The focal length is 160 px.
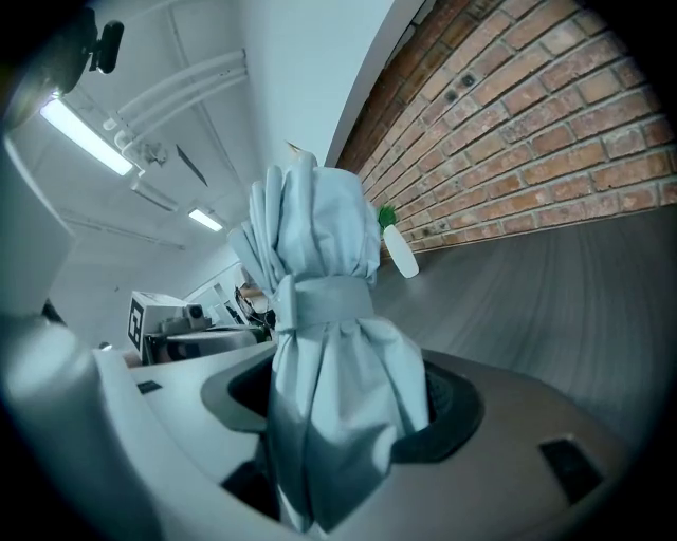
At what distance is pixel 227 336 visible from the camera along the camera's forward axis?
0.117 metres

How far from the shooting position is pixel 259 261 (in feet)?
0.324

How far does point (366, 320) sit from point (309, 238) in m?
0.062

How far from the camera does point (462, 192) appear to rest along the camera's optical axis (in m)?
0.431

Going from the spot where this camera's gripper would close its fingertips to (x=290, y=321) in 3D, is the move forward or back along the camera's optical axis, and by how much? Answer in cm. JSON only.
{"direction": "back", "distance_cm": 2.4}

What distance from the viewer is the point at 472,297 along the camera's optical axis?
28.6 cm

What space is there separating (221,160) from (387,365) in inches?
127.18

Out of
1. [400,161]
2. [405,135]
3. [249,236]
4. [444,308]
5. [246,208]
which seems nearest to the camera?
[249,236]

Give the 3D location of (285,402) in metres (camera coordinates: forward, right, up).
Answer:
(0.065, -0.028, -0.069)

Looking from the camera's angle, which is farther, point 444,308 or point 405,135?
point 405,135

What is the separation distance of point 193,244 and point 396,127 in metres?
5.198

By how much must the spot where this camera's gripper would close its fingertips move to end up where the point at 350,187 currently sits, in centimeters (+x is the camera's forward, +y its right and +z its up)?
(0.2, 1.5, 11.1)

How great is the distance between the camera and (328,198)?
0.105m

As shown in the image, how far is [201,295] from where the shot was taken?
4045 millimetres

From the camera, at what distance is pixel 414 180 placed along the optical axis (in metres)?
0.570

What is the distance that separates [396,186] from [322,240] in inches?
28.64

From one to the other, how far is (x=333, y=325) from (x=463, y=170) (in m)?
0.602

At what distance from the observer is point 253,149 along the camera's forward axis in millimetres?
2131

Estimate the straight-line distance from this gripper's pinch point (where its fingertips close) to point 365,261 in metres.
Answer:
0.062

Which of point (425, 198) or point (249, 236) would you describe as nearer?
point (249, 236)

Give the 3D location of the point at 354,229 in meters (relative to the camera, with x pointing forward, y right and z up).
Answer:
(0.106, 0.010, 0.026)

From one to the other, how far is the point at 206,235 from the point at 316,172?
504.9 cm

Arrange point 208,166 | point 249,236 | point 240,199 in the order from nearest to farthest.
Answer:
point 249,236 → point 208,166 → point 240,199

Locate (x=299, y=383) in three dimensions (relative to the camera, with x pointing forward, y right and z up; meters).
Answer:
(0.072, -0.021, -0.060)

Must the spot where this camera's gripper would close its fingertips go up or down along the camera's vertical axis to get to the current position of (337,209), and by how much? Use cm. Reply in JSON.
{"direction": "up", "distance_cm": 9.3}

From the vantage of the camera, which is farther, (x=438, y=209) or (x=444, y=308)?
(x=438, y=209)

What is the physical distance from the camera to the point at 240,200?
3.319 m
